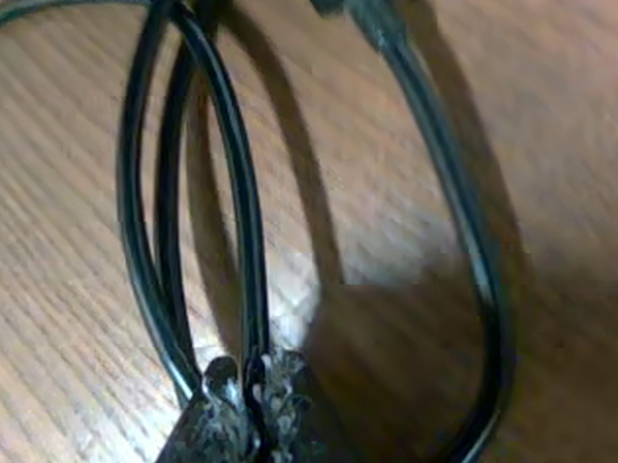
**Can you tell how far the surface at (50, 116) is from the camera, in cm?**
~13.3 centimeters

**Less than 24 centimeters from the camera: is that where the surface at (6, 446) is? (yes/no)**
yes

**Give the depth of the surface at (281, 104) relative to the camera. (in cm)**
~11.6 centimeters

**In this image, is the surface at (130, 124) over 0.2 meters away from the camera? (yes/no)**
no

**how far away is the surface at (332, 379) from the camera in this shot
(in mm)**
~111 millimeters

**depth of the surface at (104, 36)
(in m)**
~0.129 meters

